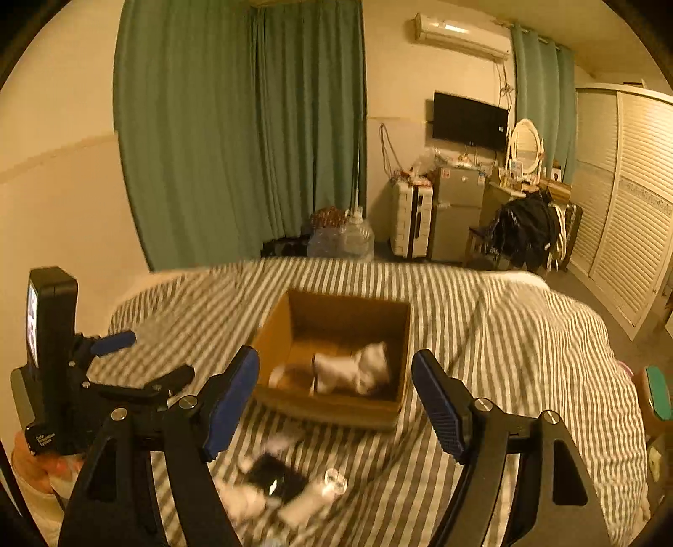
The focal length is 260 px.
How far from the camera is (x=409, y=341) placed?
344 mm

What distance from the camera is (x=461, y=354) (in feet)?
1.269

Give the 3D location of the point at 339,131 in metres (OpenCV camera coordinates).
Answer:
(0.029, -1.334, 2.008)

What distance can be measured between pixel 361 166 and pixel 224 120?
123.2 cm

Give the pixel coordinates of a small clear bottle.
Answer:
[332, 481]

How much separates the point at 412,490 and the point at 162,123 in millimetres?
1397

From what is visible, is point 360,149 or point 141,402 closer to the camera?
point 141,402

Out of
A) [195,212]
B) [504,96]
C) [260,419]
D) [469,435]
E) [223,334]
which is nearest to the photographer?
[469,435]

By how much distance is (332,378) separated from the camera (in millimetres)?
384

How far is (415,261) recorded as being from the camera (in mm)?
2082

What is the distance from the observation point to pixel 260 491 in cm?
25.2

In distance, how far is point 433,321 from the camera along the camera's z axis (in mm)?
479

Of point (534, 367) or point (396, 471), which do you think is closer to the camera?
point (396, 471)

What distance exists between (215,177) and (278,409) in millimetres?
1408

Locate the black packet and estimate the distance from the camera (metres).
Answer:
(275, 473), 0.271 metres

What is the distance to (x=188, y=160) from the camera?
1050mm

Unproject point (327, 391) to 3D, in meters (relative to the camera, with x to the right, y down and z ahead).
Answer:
(-0.014, 0.174, 0.391)

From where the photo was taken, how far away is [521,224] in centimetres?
109.5

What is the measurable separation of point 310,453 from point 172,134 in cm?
131.6
